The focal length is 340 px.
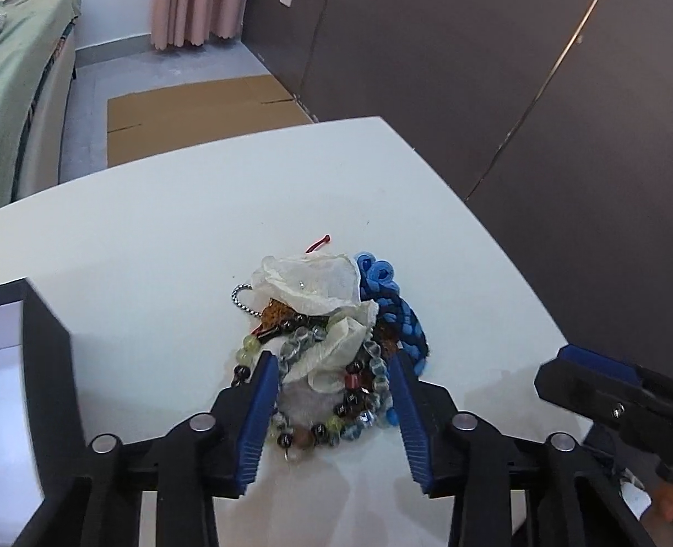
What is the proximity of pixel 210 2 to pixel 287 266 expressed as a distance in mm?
1562

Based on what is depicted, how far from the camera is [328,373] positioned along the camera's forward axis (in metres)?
0.150

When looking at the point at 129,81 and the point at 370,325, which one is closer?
the point at 370,325

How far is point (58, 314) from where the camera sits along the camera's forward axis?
0.496ft

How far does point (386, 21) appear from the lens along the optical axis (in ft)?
2.234

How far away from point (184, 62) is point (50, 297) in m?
1.475

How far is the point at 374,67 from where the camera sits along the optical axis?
780mm

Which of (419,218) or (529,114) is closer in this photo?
(419,218)

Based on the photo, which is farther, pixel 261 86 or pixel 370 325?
pixel 261 86

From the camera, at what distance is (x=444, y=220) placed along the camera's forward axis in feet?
0.914

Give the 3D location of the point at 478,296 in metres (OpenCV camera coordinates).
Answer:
(0.108, 0.017, 0.242)

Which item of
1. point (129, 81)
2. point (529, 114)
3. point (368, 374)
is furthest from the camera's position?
point (129, 81)

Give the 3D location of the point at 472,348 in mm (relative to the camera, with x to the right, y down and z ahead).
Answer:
(94, 51, 216)

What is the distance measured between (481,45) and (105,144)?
41.28 inches

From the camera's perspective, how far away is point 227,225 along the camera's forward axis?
0.219 metres

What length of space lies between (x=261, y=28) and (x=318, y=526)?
1.636 metres

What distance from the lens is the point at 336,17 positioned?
0.817 meters

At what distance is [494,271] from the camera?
260mm

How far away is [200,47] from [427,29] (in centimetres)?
124.3

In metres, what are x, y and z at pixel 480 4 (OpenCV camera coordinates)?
(0.291, -0.538, 0.471)

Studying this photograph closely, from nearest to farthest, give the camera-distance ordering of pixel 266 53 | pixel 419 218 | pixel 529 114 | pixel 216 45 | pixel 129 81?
1. pixel 419 218
2. pixel 529 114
3. pixel 129 81
4. pixel 266 53
5. pixel 216 45

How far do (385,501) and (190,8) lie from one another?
1684 millimetres

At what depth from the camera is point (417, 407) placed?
0.085 m
